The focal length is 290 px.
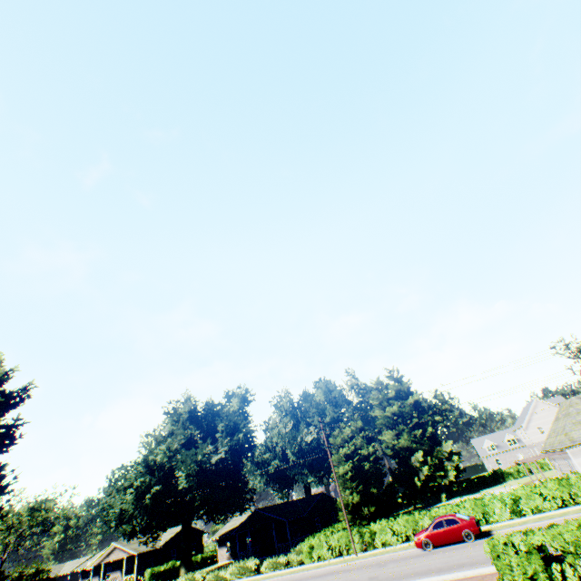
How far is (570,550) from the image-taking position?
36.4 feet

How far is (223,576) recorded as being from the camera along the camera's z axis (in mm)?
31172

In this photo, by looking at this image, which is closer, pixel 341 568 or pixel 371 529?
pixel 341 568

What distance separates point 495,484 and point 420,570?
5145cm

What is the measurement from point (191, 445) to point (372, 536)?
94.0ft

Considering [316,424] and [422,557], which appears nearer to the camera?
[422,557]

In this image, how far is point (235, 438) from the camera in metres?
41.6

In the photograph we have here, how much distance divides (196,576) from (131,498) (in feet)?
38.3

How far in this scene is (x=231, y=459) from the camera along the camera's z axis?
40125mm

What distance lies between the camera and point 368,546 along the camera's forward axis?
26.4m

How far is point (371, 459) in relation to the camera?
5172cm

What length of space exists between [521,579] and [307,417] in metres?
57.9

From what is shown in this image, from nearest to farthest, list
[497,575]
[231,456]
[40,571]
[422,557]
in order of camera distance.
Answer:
[497,575]
[422,557]
[231,456]
[40,571]

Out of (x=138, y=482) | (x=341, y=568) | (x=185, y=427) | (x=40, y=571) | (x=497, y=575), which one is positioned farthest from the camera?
(x=40, y=571)

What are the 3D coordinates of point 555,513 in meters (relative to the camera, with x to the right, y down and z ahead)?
(19.64, 16.54, 21.56)

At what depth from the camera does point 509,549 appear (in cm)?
1141

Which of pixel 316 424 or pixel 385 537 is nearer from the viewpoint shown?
pixel 385 537

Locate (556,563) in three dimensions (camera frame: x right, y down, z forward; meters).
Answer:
(9.89, 10.12, 10.78)

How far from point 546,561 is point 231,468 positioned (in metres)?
36.1

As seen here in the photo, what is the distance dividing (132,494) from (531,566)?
43.2 metres

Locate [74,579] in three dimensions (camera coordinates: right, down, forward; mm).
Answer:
(-56360, 75582, 75938)

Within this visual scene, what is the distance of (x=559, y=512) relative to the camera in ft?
70.4

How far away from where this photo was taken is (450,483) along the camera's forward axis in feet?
167
